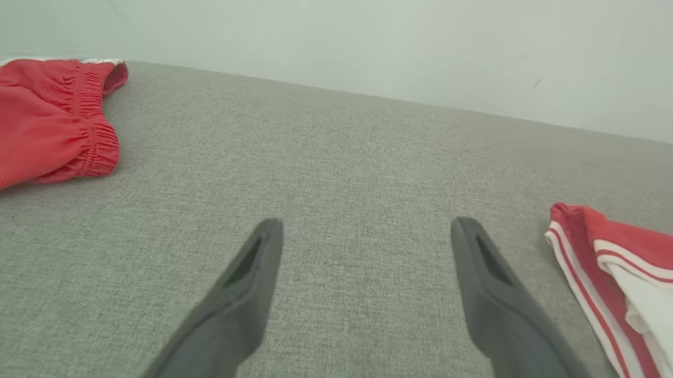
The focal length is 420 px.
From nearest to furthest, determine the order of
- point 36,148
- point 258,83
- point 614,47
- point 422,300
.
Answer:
point 422,300 → point 36,148 → point 258,83 → point 614,47

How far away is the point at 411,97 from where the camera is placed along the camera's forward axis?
59.9cm

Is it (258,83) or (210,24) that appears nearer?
(258,83)

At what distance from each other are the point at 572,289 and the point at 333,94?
28.0 cm

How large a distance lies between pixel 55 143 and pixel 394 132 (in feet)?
0.767

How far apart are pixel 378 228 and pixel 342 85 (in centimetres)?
39.6

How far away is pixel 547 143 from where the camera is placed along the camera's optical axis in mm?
372

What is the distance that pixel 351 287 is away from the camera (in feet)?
0.667

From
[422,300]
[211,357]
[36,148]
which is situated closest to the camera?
[211,357]

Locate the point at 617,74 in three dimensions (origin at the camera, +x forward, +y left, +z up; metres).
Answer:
(0.563, -0.393, 0.162)

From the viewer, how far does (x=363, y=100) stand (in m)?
0.408

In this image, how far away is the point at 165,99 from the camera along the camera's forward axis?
359 millimetres

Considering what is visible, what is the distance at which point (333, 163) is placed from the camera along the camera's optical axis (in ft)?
0.953

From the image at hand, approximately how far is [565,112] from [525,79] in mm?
85

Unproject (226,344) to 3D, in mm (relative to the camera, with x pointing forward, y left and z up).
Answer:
(77, 21, -29)

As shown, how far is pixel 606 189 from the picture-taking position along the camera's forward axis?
309 millimetres

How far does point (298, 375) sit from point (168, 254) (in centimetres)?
9.3

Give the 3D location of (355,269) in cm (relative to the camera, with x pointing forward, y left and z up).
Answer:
(21.2, -1.0, -4.2)

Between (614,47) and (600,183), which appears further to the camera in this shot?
(614,47)

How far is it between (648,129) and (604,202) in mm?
426

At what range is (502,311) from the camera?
7.7 centimetres

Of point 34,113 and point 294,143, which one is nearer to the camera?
point 34,113

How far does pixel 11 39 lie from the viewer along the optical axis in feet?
1.943
